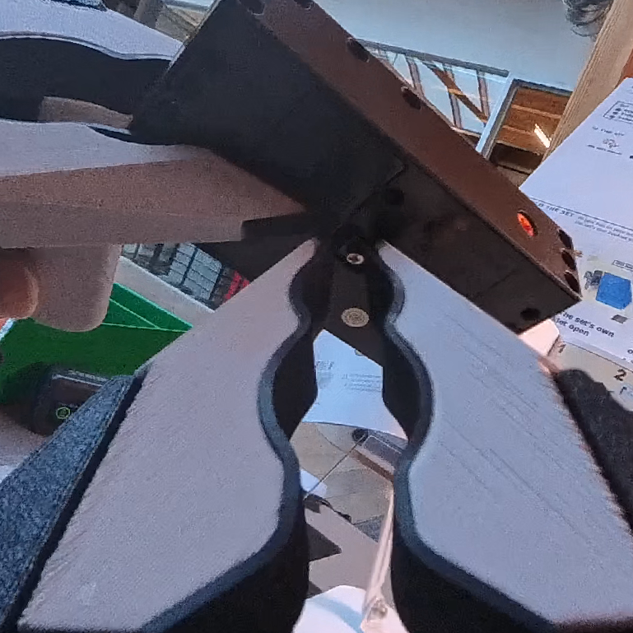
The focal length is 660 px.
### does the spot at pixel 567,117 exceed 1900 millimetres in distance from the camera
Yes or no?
yes

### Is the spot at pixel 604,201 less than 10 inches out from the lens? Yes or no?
no

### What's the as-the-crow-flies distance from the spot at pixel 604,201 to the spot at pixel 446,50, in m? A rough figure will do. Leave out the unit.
4.50

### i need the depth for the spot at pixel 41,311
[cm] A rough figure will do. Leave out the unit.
17

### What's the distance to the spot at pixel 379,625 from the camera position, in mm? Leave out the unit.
538

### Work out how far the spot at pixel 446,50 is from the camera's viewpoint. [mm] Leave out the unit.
4582

